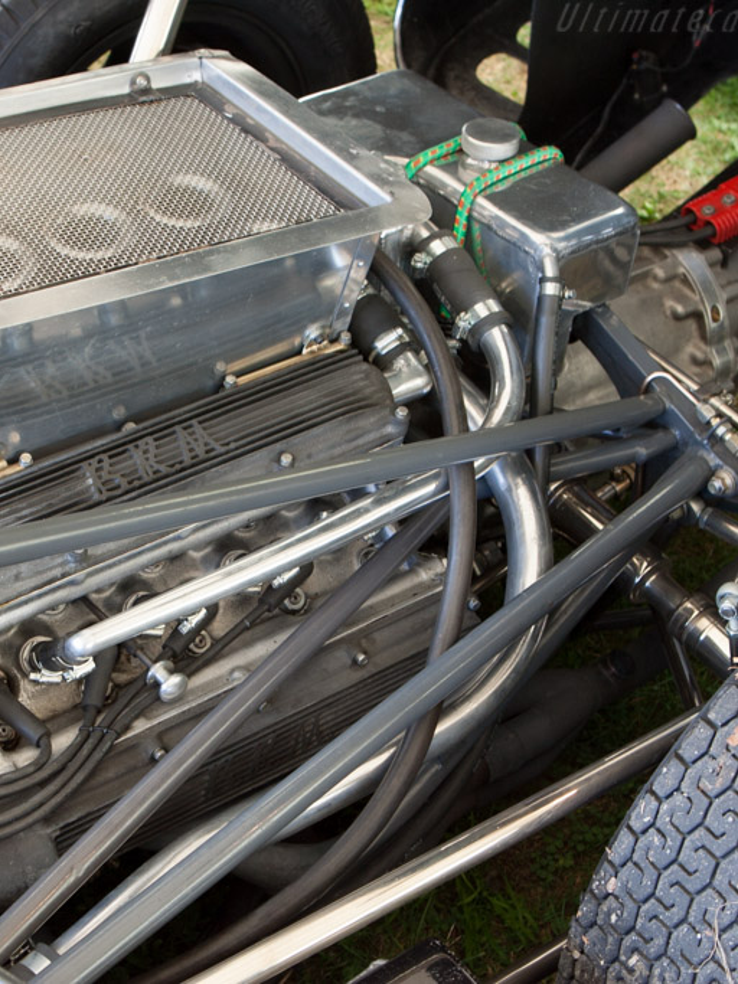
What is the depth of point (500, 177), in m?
1.76
